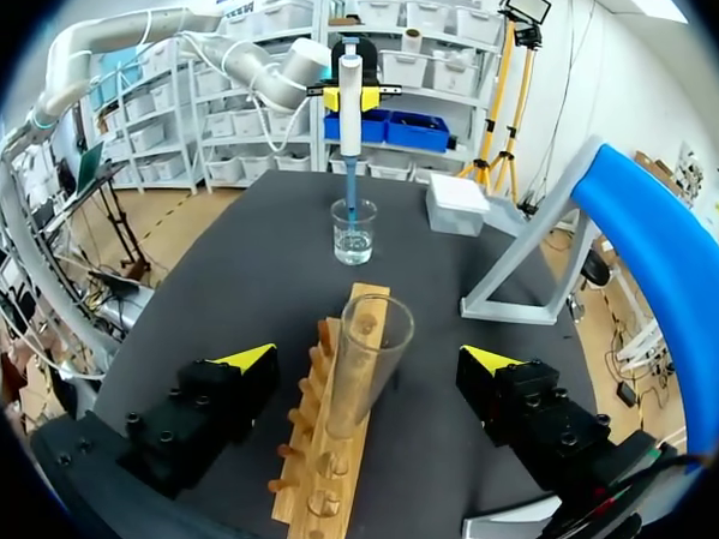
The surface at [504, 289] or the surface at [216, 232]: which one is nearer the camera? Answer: The surface at [504, 289].
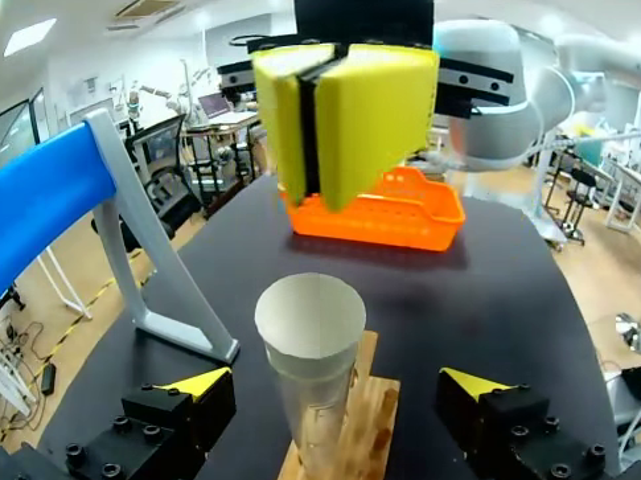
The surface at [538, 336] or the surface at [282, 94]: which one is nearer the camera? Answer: The surface at [282, 94].
